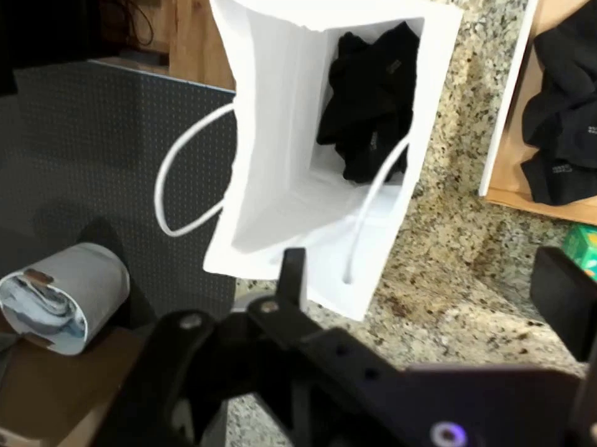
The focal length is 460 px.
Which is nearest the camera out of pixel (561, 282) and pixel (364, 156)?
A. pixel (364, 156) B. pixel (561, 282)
B
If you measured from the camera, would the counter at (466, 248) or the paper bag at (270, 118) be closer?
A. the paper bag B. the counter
A
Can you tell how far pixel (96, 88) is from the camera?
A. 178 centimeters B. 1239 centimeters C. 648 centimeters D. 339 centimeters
A
